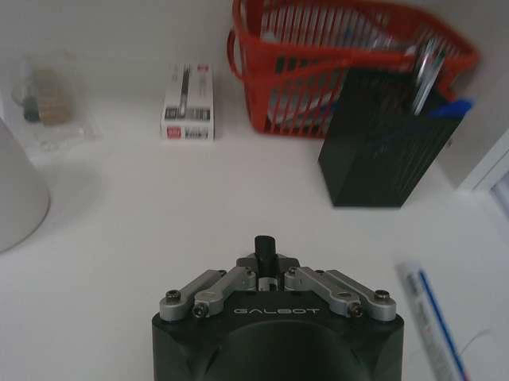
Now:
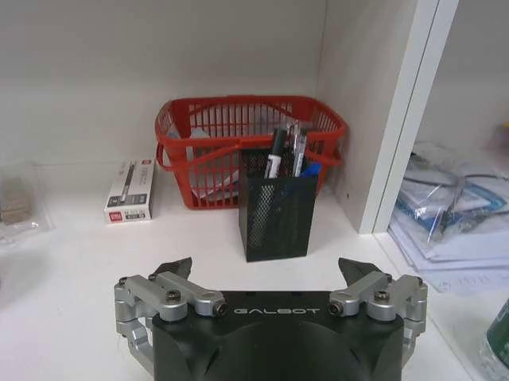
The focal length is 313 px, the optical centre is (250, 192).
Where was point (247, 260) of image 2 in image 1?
[333, 205]
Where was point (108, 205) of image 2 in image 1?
[165, 117]
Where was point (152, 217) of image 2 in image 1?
[215, 138]
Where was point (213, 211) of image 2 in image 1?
[286, 139]
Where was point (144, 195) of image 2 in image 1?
[207, 110]
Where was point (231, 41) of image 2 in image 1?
out of view
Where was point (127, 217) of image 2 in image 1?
[187, 134]
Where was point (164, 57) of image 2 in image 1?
out of view
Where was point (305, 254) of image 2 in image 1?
[399, 205]
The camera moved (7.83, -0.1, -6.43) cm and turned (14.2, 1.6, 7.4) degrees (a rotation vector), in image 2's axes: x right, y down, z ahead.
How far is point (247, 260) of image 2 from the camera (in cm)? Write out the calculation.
In image 1: (333, 205)
Lens distortion: small
With the camera's turn undone = (333, 205) rotated by (-14.2, -1.6, -7.4) degrees = (333, 274)
Parallax in x = 333 − 247 = 86 px
Pixels from centre = 333 − 250 = 83 px
Depth = (focal length × move right − pixels from centre × move ahead) ÷ parallax = (313 × 7.83 − 83 × (-6.43)) ÷ 86 = (2450.79 − (-533.69)) ÷ 86 = 2984.48 ÷ 86 = 34.7 cm
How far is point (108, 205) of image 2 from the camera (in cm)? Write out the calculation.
In image 1: (165, 117)
Lens distortion: small
With the camera's turn undone = (165, 117) rotated by (-14.2, -1.6, -7.4) degrees = (154, 207)
Parallax in x = 154 − 108 = 46 px
Pixels from centre = 154 − 250 = -96 px
Depth = (focal length × move right − pixels from centre × move ahead) ÷ parallax = (313 × 7.83 − (-96) × (-6.43)) ÷ 46 = (2450.79 − 617.28) ÷ 46 = 1833.51 ÷ 46 = 39.9 cm
